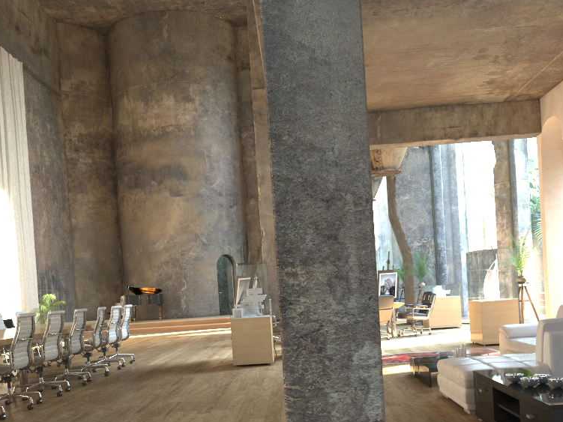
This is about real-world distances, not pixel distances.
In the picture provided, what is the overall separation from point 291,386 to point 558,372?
10.3 feet

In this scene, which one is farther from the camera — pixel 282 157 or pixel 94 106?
pixel 94 106

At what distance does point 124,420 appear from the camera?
5728 mm

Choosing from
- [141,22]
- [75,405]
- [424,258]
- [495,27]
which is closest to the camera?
[75,405]

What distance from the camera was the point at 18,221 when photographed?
1953 cm

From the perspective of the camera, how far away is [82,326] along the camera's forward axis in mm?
8860

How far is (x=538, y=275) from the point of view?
88.2 ft

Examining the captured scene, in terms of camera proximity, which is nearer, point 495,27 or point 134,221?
point 495,27

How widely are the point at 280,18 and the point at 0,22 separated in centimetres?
1973

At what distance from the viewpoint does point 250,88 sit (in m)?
26.8

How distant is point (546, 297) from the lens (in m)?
10.6

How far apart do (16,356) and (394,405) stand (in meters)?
4.00

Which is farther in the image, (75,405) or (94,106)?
(94,106)

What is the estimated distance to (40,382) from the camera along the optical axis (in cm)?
773

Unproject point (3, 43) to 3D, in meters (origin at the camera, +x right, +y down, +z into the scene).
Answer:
(-8.28, -4.94, 20.40)

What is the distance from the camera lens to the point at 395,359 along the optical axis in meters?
9.26

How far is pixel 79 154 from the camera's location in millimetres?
25168

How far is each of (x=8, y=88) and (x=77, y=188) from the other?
566 centimetres

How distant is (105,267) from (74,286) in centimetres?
144

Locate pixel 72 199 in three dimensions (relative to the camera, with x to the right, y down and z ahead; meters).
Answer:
(-7.81, -0.41, 24.78)

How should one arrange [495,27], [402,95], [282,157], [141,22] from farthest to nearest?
[141,22]
[402,95]
[495,27]
[282,157]

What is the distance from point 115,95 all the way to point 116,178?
3133mm

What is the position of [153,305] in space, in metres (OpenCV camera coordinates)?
(-4.76, 3.48, 24.15)
